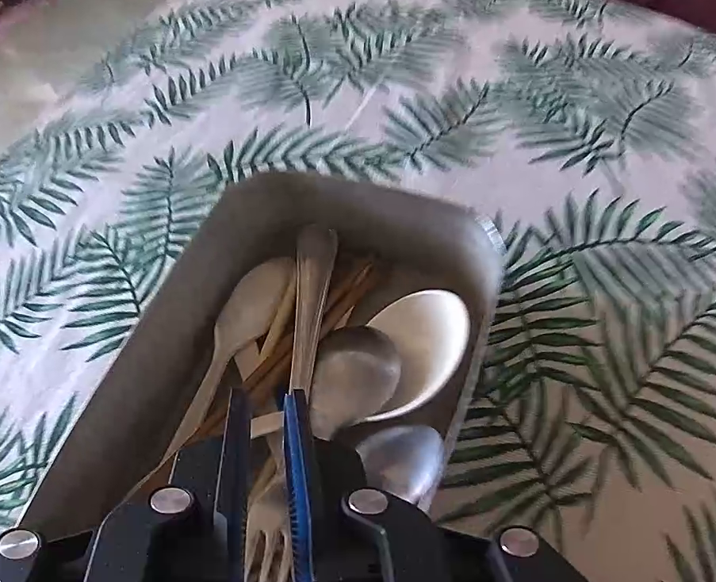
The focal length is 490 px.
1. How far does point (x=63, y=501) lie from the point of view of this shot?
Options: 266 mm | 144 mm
144 mm
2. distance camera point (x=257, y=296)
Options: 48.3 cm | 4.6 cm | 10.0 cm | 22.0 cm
22.0 cm
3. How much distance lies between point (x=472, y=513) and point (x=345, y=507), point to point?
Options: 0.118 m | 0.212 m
0.118 m
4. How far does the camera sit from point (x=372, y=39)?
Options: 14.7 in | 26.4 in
14.7 in
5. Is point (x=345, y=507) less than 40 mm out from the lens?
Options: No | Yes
No
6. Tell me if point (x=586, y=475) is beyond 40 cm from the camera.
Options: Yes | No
No
